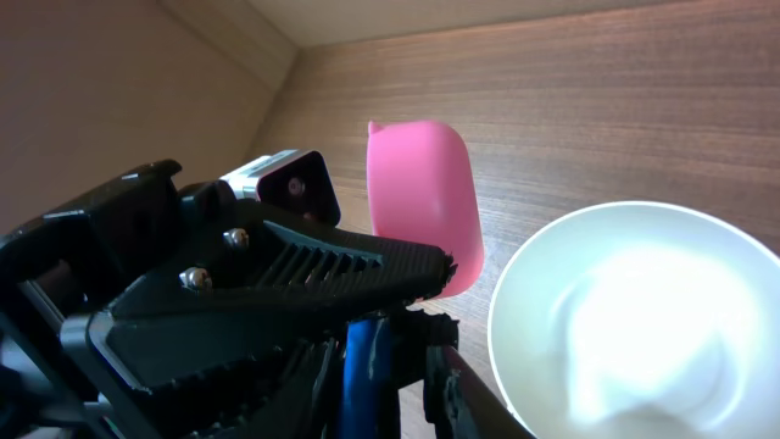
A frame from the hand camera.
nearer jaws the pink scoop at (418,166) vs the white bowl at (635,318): the pink scoop
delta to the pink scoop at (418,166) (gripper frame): 0.4 inches right; 1.3 inches up; 2.0 inches forward
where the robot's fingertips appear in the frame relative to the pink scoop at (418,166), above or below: below
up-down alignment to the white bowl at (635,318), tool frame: 4.5 inches down
